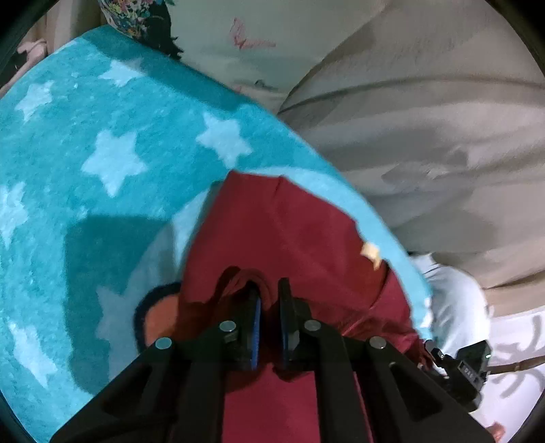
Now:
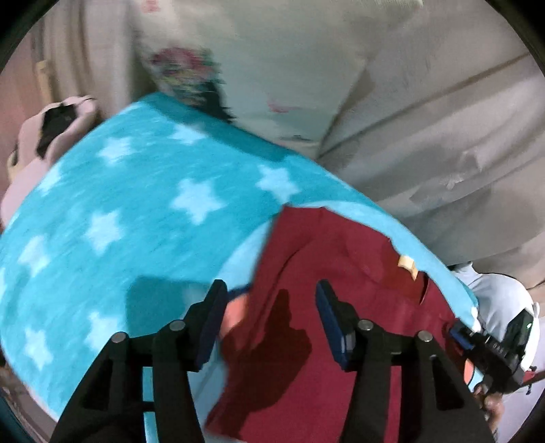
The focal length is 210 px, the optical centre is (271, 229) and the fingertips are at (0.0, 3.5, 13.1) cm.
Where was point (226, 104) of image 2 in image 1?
[172, 33]
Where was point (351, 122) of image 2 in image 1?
[333, 78]
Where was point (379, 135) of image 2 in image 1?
[364, 100]
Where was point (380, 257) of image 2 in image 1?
[342, 243]
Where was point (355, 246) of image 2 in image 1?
[315, 230]
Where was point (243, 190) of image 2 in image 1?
[177, 146]
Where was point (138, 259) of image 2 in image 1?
[42, 253]
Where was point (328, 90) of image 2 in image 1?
[320, 27]
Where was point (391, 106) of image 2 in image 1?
[389, 72]
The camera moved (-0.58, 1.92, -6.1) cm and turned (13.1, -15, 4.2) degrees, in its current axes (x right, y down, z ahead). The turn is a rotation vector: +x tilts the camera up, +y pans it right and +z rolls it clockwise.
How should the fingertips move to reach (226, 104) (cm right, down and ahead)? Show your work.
In image 1: (172, 33)
Lens distortion: too large to triangulate
Estimated depth ≈ 22.9 cm
Right of the camera ≈ -5.7 cm
Down from the camera ≈ -16.0 cm
From the fingertips = (right, down, depth) − fingertips = (-5.7, -16.0, 22.9) − (0.0, 3.5, 13.1) = (-5.7, -19.5, 9.8) cm
Between the fingers? no
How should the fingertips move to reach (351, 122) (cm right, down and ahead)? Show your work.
In image 1: (333, 78)
Lens distortion: too large to triangulate
Estimated depth ≈ 26.4 cm
Right of the camera ≈ 11.8 cm
Down from the camera ≈ -15.7 cm
From the fingertips = (right, down, depth) − fingertips = (11.8, -15.7, 26.4) − (0.0, 3.5, 13.1) = (11.8, -19.2, 13.3) cm
Between the fingers? no
